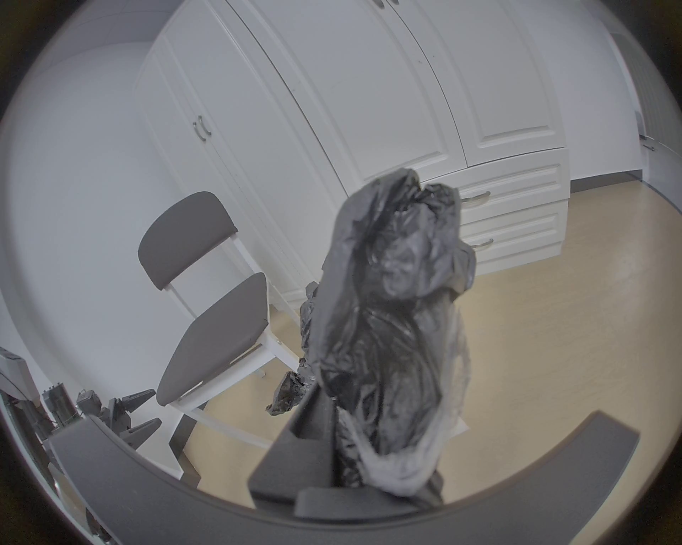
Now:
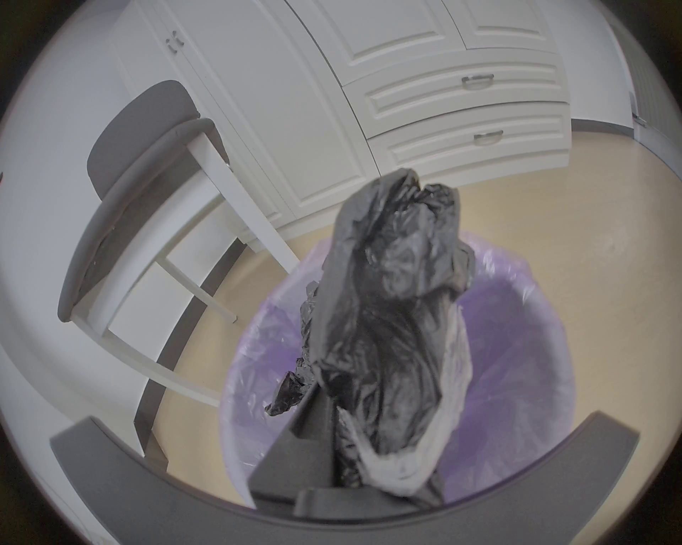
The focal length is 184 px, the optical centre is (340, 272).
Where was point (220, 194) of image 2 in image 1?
[274, 357]
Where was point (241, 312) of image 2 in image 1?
[268, 370]
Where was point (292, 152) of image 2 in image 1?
[313, 251]
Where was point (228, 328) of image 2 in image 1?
[257, 381]
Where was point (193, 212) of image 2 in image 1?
[260, 364]
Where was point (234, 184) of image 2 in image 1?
[282, 353]
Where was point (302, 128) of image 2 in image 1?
[321, 236]
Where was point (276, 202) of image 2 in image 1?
[299, 283]
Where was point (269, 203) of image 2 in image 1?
[293, 282]
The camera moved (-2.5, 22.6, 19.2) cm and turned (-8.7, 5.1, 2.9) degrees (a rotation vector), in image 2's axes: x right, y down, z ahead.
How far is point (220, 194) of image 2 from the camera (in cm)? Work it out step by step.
Same point in image 1: (274, 357)
Lens distortion: too large to triangulate
Estimated depth: about 18.3 cm
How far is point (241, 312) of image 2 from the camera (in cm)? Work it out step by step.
Same point in image 1: (268, 370)
Lens distortion: too large to triangulate
Estimated depth: about 66.4 cm
